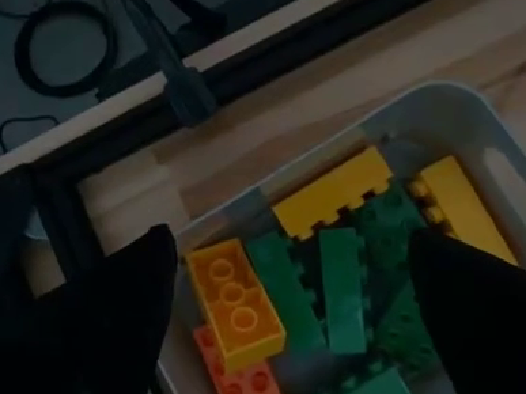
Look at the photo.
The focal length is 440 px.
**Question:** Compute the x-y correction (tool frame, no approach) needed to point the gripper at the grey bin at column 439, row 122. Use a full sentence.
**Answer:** Aligning the claw with the grey bin at column 439, row 122 in the gripper's frame takes 7.8 cm to the right and 0.5 cm up.

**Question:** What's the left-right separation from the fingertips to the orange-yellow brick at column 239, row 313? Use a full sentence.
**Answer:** The arm's lateral step to align the jaws with the orange-yellow brick at column 239, row 313 is 2.1 cm to the left.

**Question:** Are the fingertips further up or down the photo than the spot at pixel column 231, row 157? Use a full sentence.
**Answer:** In the photo, the fingertips appear further down.

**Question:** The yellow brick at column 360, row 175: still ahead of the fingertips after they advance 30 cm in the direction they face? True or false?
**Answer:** False.

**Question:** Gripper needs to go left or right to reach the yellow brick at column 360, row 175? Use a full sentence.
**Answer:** With respect to the fingers, the yellow brick at column 360, row 175 is located on the right.

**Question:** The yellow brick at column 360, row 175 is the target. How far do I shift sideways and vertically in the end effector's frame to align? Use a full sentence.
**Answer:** Move the gripper 4.2 cm to the right and 2.4 cm down.

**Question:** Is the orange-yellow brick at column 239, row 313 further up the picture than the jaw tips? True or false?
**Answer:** False.

